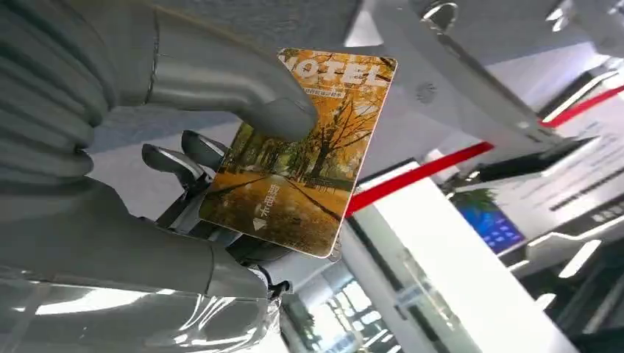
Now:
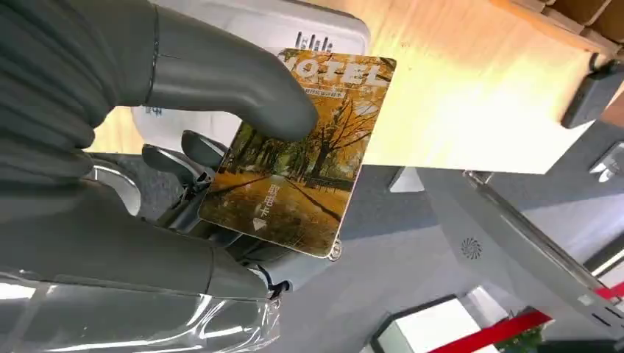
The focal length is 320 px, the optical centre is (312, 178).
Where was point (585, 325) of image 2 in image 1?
[517, 147]
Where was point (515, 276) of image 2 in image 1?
[462, 116]
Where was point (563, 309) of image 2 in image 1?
[500, 137]
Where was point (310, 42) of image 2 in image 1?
out of view
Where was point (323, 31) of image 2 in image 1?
out of view
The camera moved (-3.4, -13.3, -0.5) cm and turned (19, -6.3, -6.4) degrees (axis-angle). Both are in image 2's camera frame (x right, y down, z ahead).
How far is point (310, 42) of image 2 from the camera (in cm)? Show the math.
Match in image 1: out of view, so can't triangulate
Estimated depth ≈ 16.8 cm
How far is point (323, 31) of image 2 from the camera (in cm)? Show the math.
Match in image 1: out of view, so can't triangulate
Estimated depth ≈ 16.8 cm
